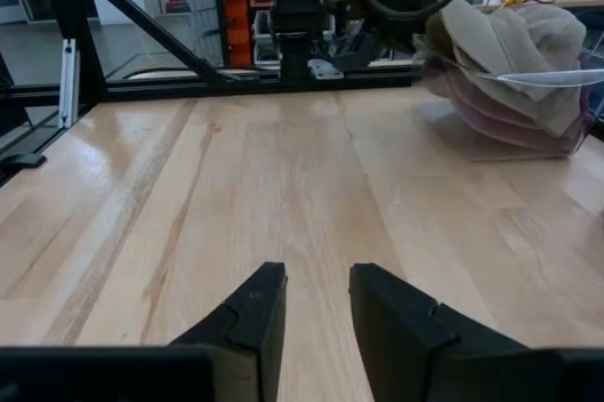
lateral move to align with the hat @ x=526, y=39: right: 22.8 cm
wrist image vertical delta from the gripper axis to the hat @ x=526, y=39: up: 8.6 cm
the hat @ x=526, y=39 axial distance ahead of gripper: 30.1 cm
